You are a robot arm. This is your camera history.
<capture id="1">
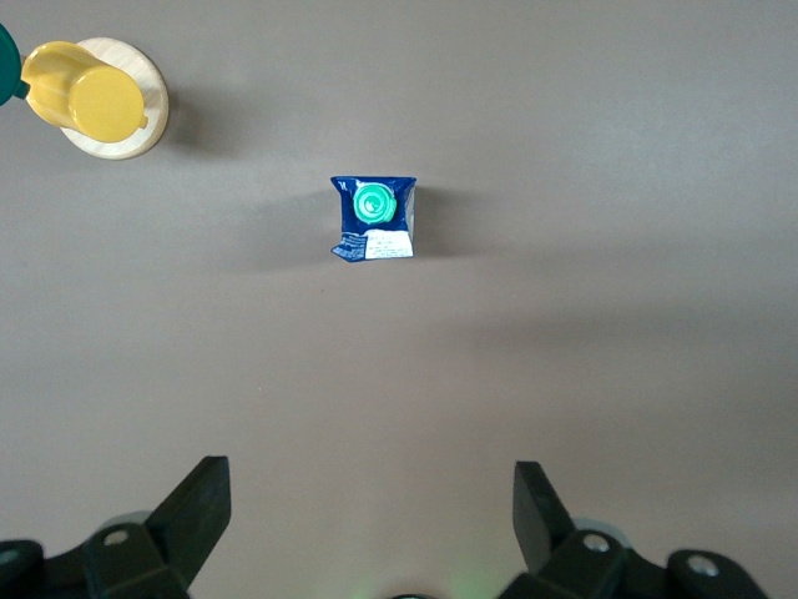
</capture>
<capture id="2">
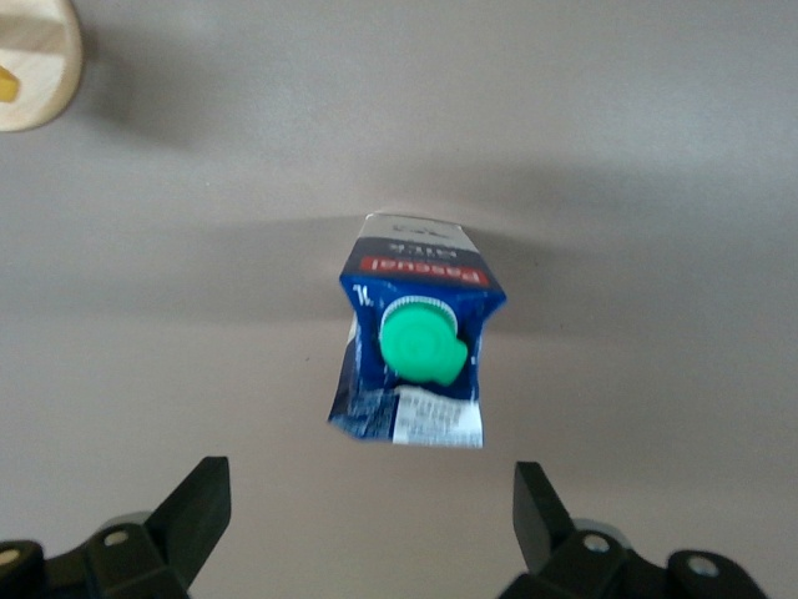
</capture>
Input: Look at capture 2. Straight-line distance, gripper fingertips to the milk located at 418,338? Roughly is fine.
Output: Something like 6 cm.
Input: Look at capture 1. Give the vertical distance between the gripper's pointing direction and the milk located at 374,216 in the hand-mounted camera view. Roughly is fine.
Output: Should be 11 cm up.
